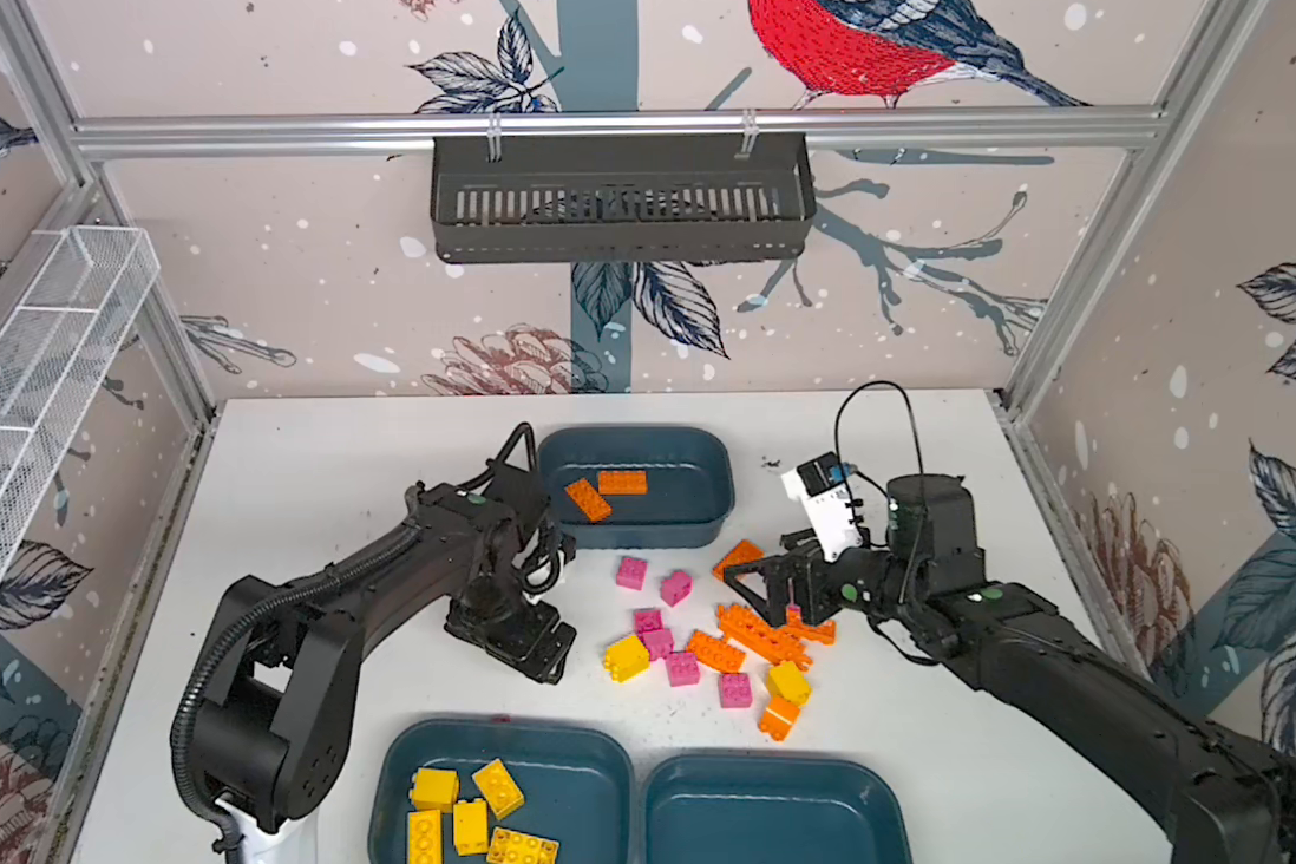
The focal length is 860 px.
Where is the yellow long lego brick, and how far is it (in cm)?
(424, 829), 84.9 cm
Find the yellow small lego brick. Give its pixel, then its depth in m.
(790, 682), 0.942 m
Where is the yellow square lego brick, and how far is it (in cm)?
(629, 660), 95.8 cm
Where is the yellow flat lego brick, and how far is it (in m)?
(493, 781), 0.874 m
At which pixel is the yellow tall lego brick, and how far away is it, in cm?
(471, 817), 83.9 cm
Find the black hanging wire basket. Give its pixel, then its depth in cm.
(626, 201), 109.0 cm
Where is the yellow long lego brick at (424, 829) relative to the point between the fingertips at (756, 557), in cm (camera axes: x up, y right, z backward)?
-26.7, -33.3, 2.0
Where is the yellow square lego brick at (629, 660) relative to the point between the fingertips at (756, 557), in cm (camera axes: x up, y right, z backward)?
-12.3, -12.1, -8.8
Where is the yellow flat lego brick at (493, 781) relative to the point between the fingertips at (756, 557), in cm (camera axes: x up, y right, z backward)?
-22.9, -26.6, -0.5
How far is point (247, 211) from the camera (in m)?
1.067
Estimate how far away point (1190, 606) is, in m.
0.936
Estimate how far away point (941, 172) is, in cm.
103.2
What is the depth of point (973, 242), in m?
1.110
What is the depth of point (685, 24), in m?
0.915
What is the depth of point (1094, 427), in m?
1.142
